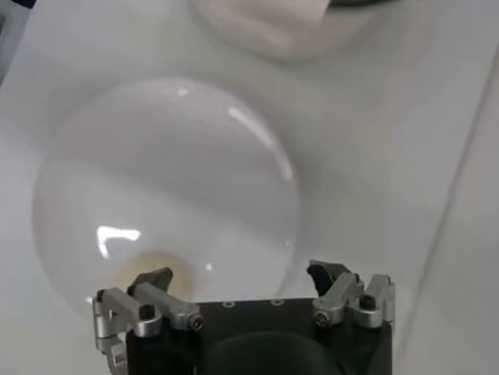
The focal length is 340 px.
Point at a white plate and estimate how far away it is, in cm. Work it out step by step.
Pixel: (167, 191)
Opposite edges: (33, 208), (294, 179)
Size in pixels = √((294 - 33)² + (208 - 179)²) = 263 px
Physical size ≈ 31.6 cm
Depth = focal length × physical size / size in pixels = 340 × 31.6 / 263 = 40.9 cm
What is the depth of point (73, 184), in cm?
39.4
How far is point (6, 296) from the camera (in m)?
0.39
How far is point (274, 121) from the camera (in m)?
0.44
